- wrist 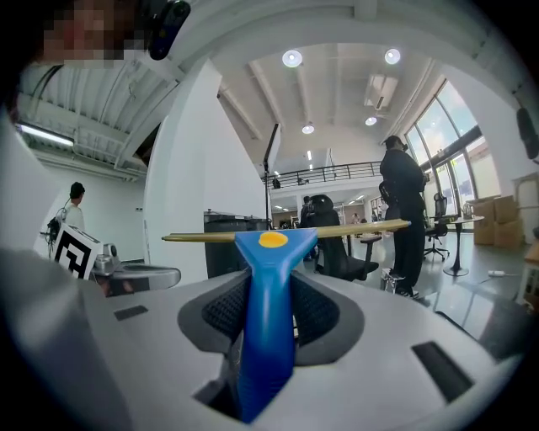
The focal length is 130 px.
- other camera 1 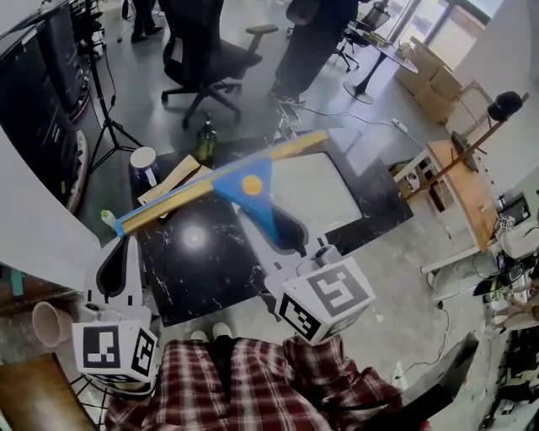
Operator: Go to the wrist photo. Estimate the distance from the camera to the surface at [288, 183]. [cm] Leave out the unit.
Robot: 691
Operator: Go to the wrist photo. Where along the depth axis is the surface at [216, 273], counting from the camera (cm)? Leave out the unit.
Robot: 94
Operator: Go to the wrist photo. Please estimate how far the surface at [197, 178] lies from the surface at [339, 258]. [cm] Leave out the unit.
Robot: 121
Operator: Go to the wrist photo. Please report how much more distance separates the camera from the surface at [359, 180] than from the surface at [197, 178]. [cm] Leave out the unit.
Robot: 427
